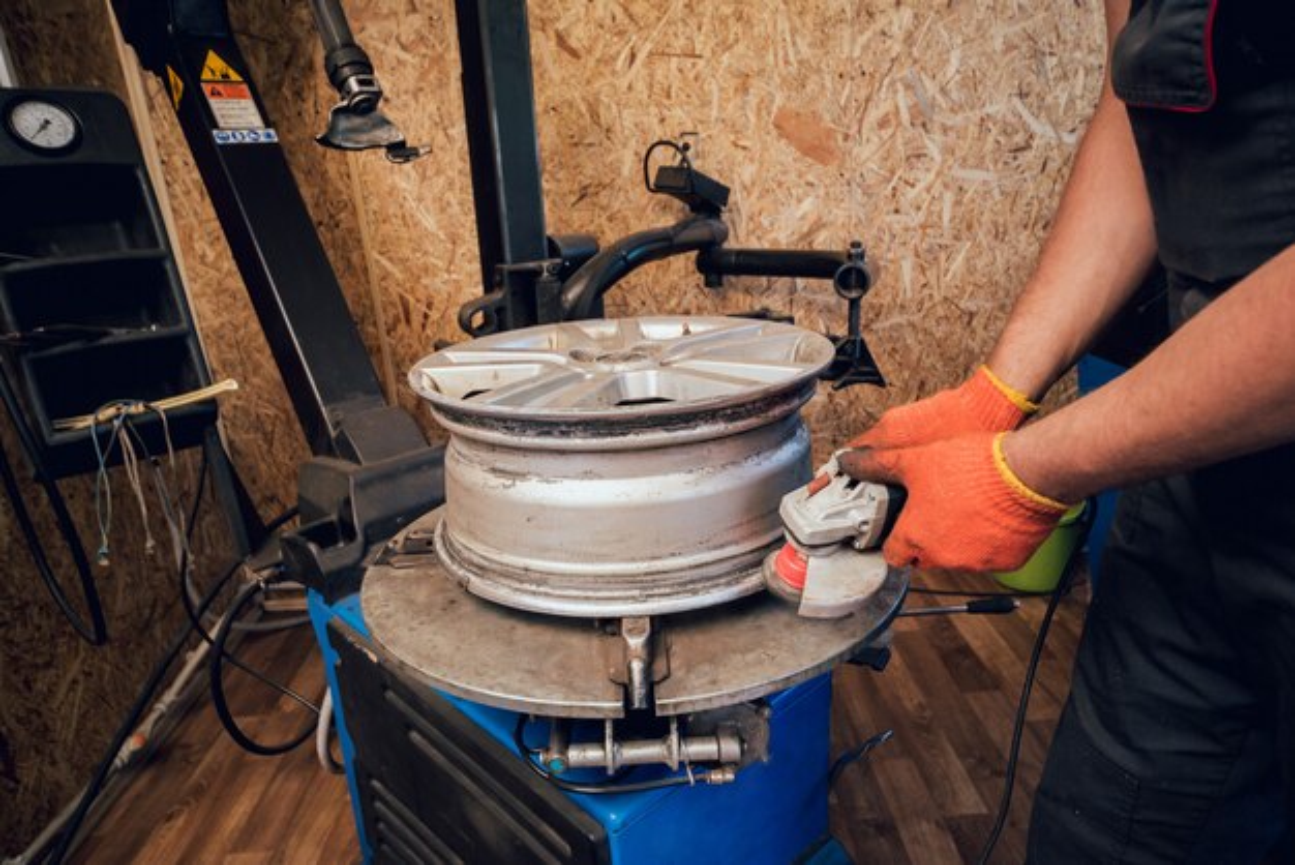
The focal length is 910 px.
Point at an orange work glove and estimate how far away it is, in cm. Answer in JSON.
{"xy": [958, 505], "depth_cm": 86.5}
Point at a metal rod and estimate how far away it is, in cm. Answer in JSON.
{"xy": [658, 752], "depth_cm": 86.8}
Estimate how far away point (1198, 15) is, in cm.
83.5
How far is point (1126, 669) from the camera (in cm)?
108.2
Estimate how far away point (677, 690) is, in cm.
85.8
